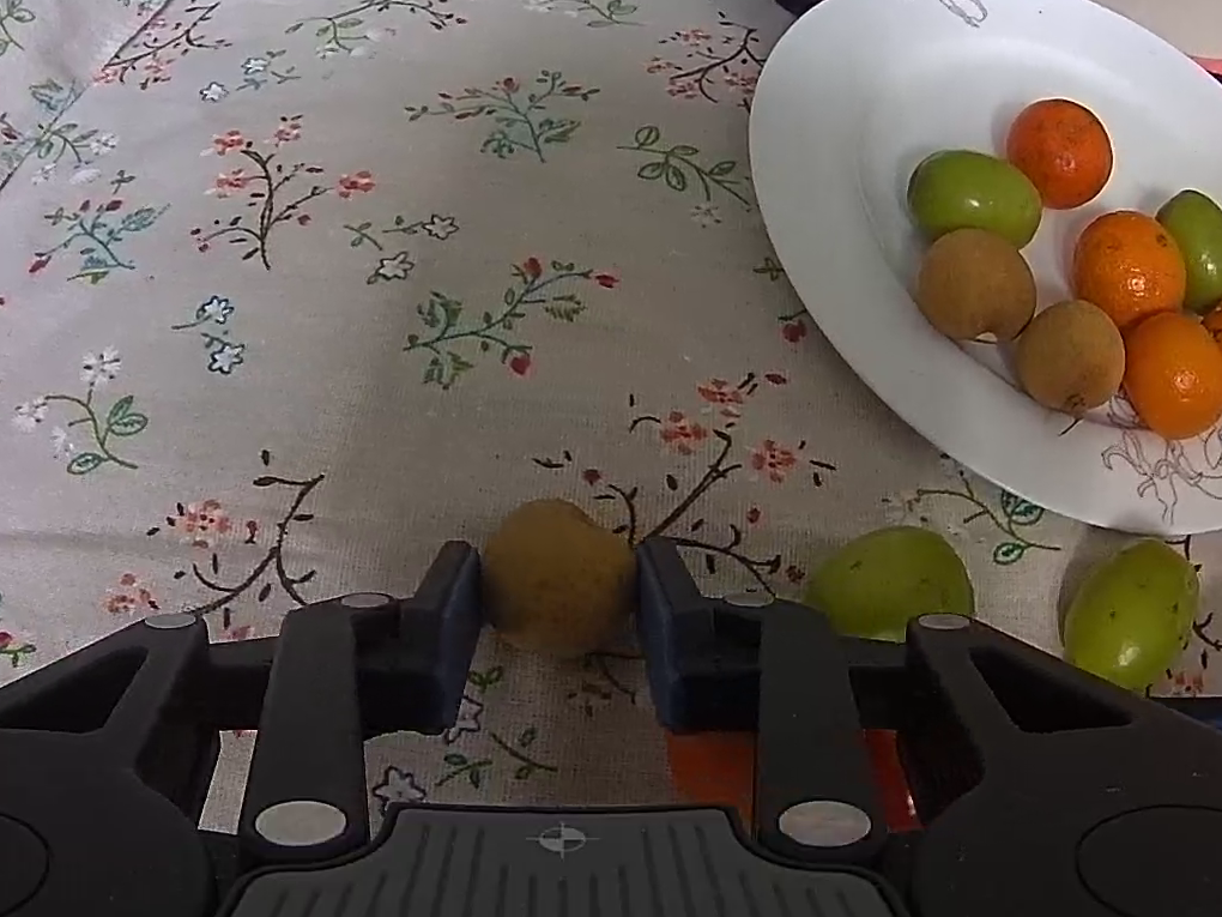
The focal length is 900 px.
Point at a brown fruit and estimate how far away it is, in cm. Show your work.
Pixel: (562, 575)
Endpoints: (559, 499), (559, 658)
Span in the image = 658 - 499 = 159 px
Physical span ~ 2.7 cm
Depth = focal length * physical span / span in the image = 900 * 2.7 / 159 = 15.3 cm
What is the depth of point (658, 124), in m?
0.27
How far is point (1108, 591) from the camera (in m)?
0.15
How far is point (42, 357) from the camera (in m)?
0.20
